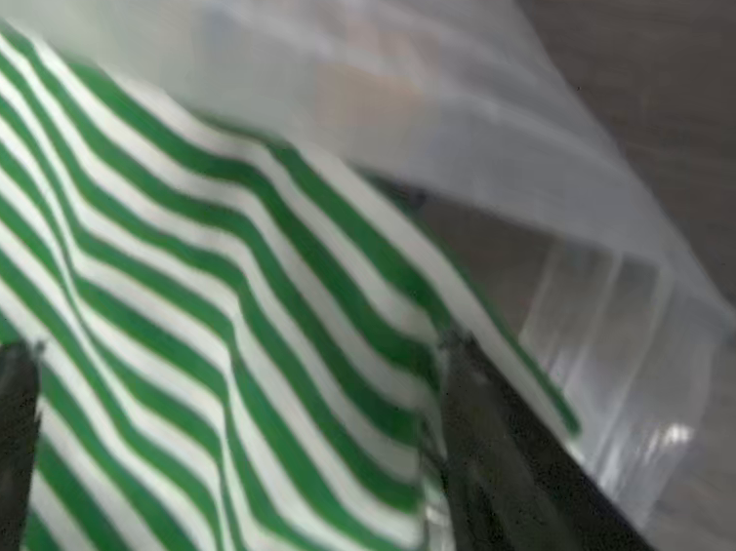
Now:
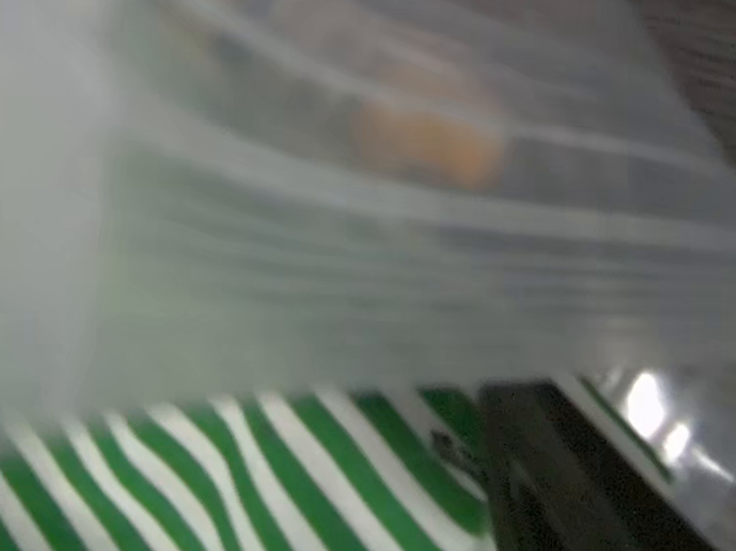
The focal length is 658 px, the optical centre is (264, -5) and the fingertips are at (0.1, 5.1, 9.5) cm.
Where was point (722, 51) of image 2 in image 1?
[638, 7]
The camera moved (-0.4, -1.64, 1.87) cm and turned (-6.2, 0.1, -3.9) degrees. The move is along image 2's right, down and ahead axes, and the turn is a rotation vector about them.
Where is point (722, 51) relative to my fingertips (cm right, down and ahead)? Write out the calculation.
In image 1: (638, 7)
Lens distortion: small
With the camera's turn undone = (638, 7) rotated by (6.2, -0.1, 3.9) degrees = (638, -39)
Parallax in y = -39 - 51 = -90 px
Pixels from centre = -39 - (-5) = -34 px
Depth = (focal length * move down - pixels from centre * move ahead) / parallax = (658 * (-1.64) - (-34) * 1.87) / (-90) = (-1079.12 - (-63.58)) / (-90) = -1015.54 / (-90) = 11.3 cm
Right of the camera = (x - centre x) * depth / focal length = (722 - 264) * 11.3 / 658 = 7.9 cm
Down from the camera = (y - centre y) * depth / focal length = (51 - (-5)) * 11.3 / 658 = 1.0 cm
Offset = (right, down, depth) - fingertips = (7.9, 1.0, 11.3) - (0.1, 5.1, 9.5) = (7.8, -4.1, 1.8) cm
Would closing now pinch that exact spot? no
